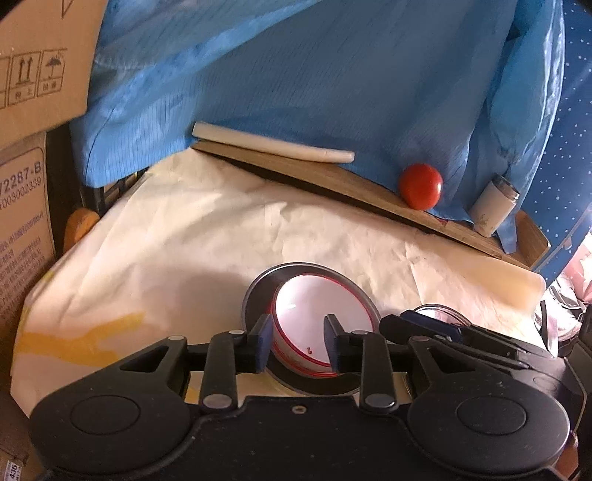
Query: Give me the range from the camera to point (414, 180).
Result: In camera coordinates, point (414, 180) has a depth of 367 millimetres.
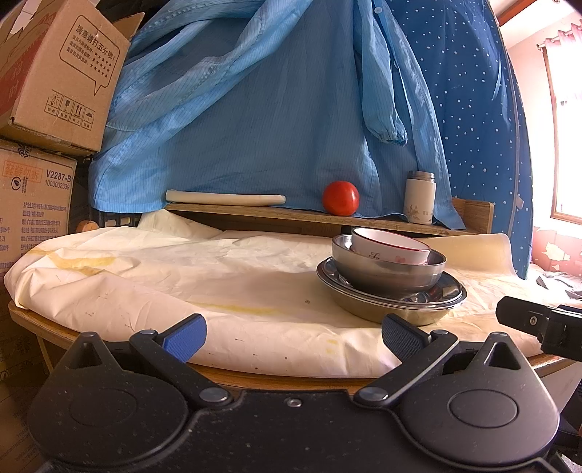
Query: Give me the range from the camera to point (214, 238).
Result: In camera coordinates, point (214, 238) has a depth of 500 millimetres.
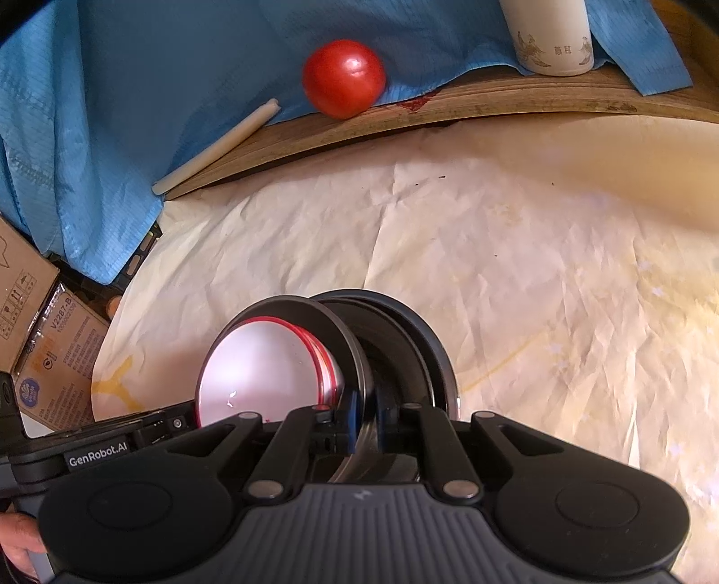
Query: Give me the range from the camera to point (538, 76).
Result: In camera coordinates, point (538, 76) has a depth of 175 millimetres.
